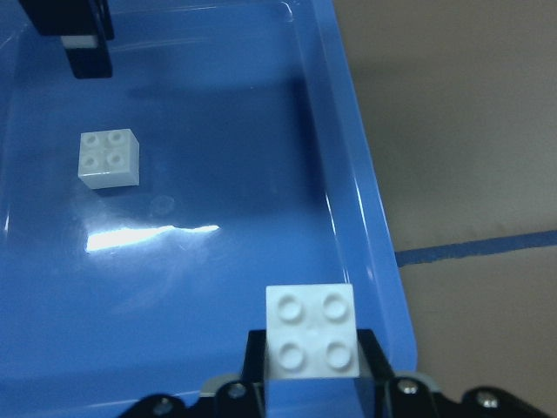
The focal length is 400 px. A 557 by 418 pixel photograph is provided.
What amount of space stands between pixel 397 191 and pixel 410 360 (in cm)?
11.3

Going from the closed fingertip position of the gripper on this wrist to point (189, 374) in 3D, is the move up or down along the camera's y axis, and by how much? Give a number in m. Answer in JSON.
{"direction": "down", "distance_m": 0.035}

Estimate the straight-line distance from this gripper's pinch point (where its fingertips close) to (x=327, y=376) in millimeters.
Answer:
23

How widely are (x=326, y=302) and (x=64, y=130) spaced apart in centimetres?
23.7

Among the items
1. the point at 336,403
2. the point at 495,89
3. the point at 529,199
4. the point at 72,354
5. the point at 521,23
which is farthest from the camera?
the point at 521,23

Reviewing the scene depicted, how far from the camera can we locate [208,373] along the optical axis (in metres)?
0.227

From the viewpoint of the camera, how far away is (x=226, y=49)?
315mm

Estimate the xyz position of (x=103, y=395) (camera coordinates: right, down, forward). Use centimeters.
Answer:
(-9.7, 10.3, 22.2)

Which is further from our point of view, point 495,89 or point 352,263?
point 495,89

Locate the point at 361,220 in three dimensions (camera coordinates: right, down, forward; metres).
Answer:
(0.046, 0.007, 0.231)

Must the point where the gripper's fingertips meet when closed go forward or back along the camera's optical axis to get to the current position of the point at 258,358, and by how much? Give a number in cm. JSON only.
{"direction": "back", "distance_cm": 2.6}

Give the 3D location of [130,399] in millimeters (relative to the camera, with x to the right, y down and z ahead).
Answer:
(-82, 104, 221)

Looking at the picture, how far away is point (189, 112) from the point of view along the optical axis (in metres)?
0.292

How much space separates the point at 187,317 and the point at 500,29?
1.073 feet

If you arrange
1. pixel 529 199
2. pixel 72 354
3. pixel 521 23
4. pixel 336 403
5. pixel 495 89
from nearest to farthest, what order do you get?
pixel 336 403 < pixel 72 354 < pixel 529 199 < pixel 495 89 < pixel 521 23

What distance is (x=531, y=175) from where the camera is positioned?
0.278 meters

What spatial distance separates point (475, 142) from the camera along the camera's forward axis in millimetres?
287

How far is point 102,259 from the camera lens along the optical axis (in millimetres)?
250

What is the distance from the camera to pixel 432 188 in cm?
27.3

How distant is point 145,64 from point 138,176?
96 millimetres

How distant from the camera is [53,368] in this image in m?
0.227

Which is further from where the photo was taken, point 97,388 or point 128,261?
point 128,261

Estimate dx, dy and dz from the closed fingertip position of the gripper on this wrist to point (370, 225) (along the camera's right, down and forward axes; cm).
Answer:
(3.9, -4.8, 6.8)

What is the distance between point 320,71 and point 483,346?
0.663ft

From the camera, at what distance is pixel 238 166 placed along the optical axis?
27.7cm

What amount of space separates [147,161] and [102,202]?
0.040m

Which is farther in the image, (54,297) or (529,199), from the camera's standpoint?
(529,199)
